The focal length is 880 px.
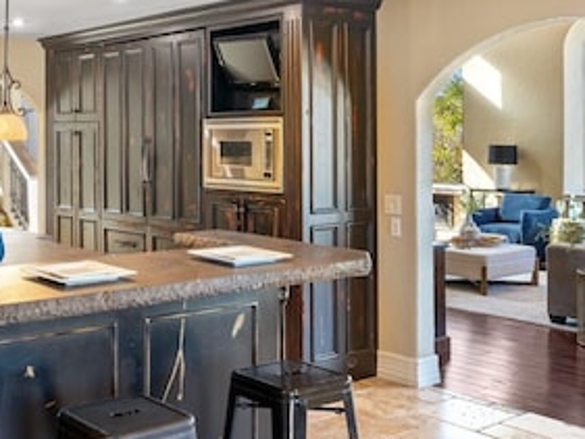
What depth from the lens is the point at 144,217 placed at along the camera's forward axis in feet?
21.0

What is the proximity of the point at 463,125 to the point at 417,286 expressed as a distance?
299 inches

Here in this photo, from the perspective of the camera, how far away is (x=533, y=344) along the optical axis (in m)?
6.80

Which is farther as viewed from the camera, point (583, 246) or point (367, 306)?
point (583, 246)

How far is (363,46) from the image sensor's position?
5.51 meters

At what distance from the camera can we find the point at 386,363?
18.7 feet

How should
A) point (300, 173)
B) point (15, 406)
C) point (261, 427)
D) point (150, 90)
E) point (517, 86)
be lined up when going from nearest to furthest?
point (15, 406) → point (261, 427) → point (300, 173) → point (150, 90) → point (517, 86)

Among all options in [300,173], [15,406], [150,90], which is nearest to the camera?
[15,406]

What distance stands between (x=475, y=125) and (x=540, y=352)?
6.47m

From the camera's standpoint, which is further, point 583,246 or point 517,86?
point 517,86

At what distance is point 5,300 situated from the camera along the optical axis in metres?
2.38

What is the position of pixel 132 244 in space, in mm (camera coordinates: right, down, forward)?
(-1211, 193, 6569)

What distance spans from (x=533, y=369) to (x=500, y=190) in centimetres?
616

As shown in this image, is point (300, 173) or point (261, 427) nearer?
point (261, 427)

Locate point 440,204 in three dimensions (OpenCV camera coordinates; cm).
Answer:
(196, -22, 1236)

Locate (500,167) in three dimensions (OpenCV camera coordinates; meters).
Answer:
(2.67, -0.70, 12.01)

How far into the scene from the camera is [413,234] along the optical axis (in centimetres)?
548

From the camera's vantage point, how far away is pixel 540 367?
6.13 meters

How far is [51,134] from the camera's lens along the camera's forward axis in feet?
24.5

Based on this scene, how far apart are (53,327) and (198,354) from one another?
2.04ft

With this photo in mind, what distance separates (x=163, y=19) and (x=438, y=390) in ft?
9.89

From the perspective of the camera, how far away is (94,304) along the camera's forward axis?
253cm

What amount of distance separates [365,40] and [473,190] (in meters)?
7.05
